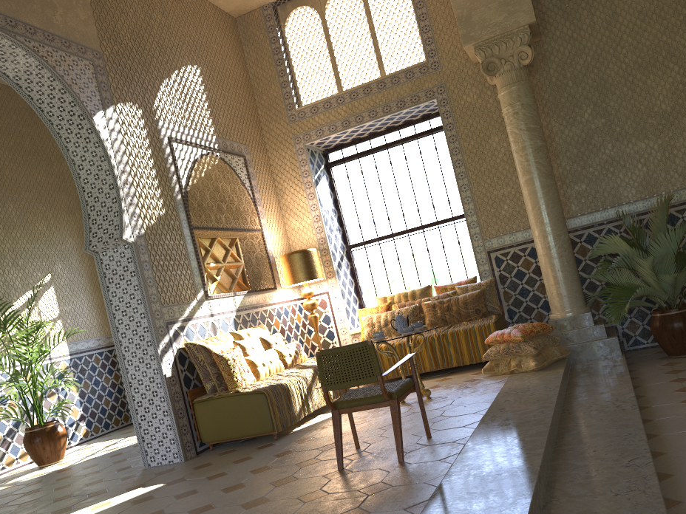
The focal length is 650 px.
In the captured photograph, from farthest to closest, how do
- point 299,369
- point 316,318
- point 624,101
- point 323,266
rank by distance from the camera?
point 323,266 > point 316,318 > point 624,101 > point 299,369

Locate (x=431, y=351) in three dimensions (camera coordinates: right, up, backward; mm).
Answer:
(1528, -1645, -11255)

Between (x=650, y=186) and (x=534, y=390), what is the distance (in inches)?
201

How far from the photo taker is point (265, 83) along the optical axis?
45.4 ft

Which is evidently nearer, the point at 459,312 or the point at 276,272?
the point at 459,312

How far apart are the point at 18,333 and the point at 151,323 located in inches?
210

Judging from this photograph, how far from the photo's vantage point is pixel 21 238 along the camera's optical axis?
13765mm

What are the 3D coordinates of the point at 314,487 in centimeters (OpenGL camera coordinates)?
(-26, -215, -597)

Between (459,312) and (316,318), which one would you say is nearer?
(459,312)

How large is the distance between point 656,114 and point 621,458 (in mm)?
7708

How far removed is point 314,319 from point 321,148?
388 centimetres

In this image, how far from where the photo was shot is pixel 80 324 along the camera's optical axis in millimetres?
14614

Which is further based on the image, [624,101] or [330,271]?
[330,271]

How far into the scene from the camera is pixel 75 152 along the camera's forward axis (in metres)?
9.18

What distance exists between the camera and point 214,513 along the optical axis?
589cm

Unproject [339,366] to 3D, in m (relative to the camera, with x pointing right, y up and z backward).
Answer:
(-0.03, -1.09, -6.42)

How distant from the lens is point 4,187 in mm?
13711

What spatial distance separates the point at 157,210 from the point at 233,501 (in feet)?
16.4

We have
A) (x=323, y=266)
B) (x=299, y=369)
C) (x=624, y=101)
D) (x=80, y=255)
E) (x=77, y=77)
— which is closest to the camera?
(x=77, y=77)

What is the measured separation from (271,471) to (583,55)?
8923mm

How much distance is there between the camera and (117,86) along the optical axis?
31.7 feet

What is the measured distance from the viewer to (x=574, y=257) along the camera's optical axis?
11700mm

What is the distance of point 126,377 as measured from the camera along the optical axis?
9.09 meters
